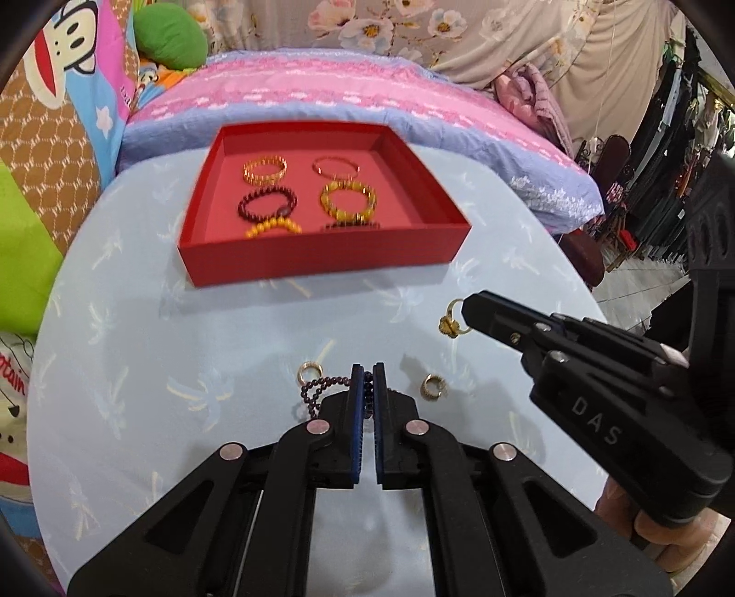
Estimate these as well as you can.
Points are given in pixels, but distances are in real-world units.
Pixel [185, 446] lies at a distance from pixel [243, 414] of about 48 mm.
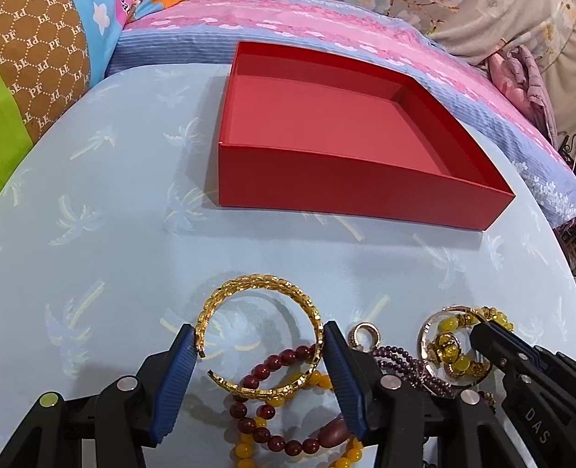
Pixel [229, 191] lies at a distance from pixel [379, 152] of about 164 mm.
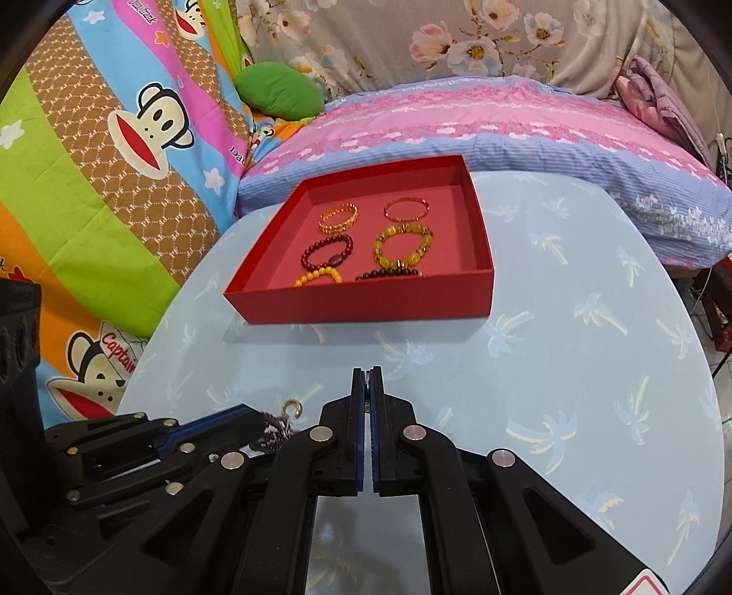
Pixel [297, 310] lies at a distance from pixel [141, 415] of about 161 mm.
